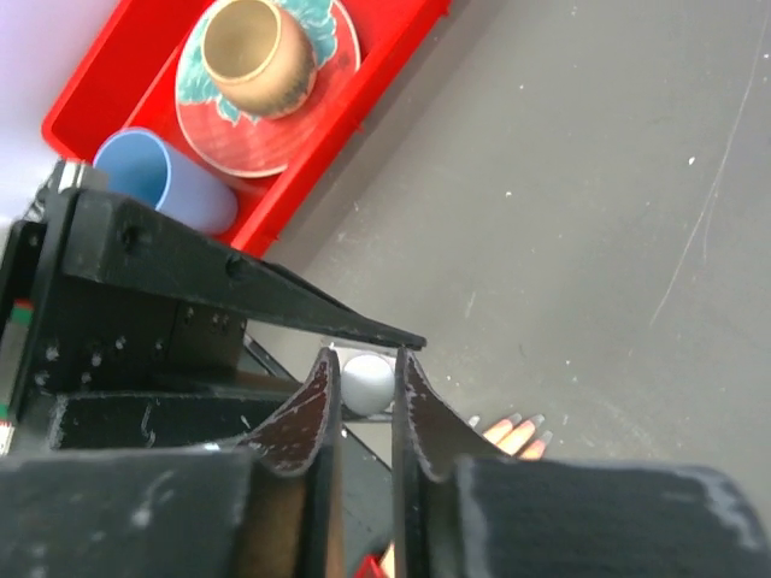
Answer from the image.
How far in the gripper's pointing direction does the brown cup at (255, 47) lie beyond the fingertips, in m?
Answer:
Approximately 0.404 meters.
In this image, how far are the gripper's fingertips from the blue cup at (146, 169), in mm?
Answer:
Approximately 406 millimeters.
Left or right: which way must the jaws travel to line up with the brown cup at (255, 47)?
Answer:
Left.
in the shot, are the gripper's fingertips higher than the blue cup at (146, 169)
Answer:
No.
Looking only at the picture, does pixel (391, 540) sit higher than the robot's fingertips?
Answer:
No.
